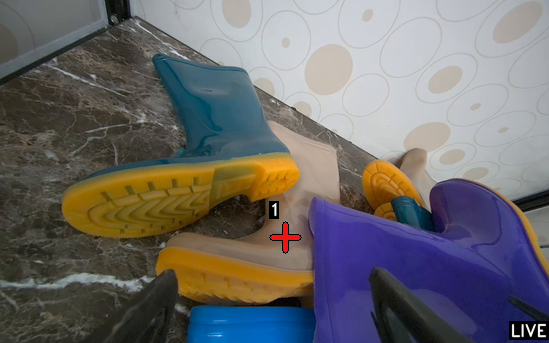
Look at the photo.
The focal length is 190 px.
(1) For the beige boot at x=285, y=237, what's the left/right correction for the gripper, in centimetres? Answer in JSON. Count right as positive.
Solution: {"right_cm": 1.5}
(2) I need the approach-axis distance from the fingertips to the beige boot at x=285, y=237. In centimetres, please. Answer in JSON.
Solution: {"result_cm": 10.5}
